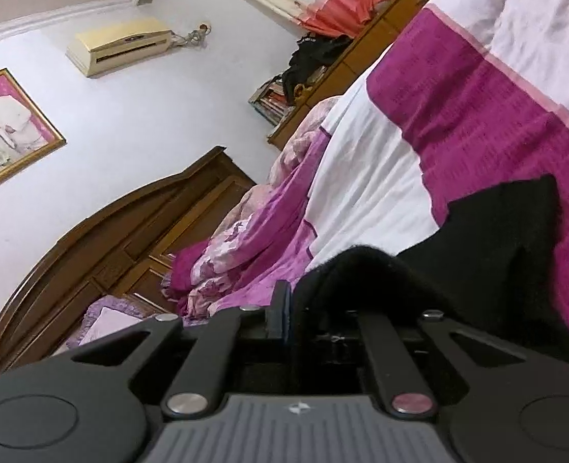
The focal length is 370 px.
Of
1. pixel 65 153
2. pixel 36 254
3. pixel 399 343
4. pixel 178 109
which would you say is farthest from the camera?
pixel 178 109

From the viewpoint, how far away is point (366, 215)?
628mm

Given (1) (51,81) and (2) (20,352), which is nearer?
(2) (20,352)

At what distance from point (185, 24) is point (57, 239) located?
7.888 feet

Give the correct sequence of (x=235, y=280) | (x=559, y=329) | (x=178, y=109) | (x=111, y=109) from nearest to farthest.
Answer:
1. (x=559, y=329)
2. (x=235, y=280)
3. (x=111, y=109)
4. (x=178, y=109)

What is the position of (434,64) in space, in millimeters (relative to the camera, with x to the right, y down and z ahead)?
(238, -263, 535)

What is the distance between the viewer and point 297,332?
0.100 metres

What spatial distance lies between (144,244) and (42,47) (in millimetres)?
1690

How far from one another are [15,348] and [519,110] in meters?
1.655

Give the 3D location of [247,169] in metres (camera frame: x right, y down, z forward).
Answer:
(-0.252, -0.420, 2.573)

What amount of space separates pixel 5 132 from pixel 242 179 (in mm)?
1453

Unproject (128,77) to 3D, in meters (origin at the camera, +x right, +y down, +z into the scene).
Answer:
(-1.110, -1.062, 2.380)

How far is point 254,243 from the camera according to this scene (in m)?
0.999

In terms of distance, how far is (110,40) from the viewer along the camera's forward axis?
2.145 meters

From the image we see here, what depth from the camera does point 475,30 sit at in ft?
1.596

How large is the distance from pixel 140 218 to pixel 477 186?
66.33 inches

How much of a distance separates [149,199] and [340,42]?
63.66 inches

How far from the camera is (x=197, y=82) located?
280.8cm

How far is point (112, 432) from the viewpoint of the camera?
0.047m

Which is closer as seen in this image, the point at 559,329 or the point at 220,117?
the point at 559,329

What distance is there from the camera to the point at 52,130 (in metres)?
1.809

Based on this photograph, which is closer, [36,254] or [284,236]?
[284,236]

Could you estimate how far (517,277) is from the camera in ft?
0.738
